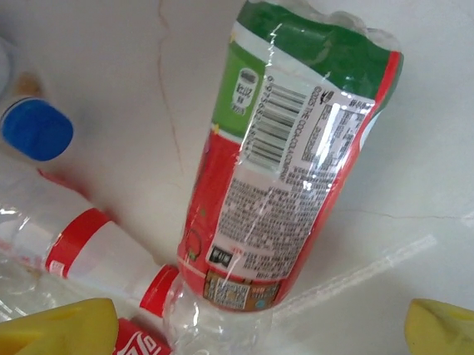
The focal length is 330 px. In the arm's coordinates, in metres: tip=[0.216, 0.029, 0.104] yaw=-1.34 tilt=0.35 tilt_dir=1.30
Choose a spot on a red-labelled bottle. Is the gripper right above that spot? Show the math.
Red-labelled bottle: at (283, 191)
Where the gripper would land: (291, 256)
Error right in the image: about -0.003 m
Error up in the image: about 0.028 m
Image right, in the arm's axes = (cos(yaw), sin(yaw)) = (cos(-1.34), sin(-1.34)) = (0.229, -0.973)
Image up, in the arm's axes = (-sin(yaw), cos(yaw)) = (0.973, 0.229)
Move = error right * image right + error up * image up = -0.003 * (0.229, -0.973) + 0.028 * (0.973, 0.229) = (0.027, 0.009) m
Goal = tip + move = (0.216, 0.029) + (0.027, 0.009) = (0.243, 0.038) m
Distance to move = sqrt(0.027^2 + 0.009^2) = 0.028 m
Lined up (within 0.02 m)? 0.028 >= 0.02, so no
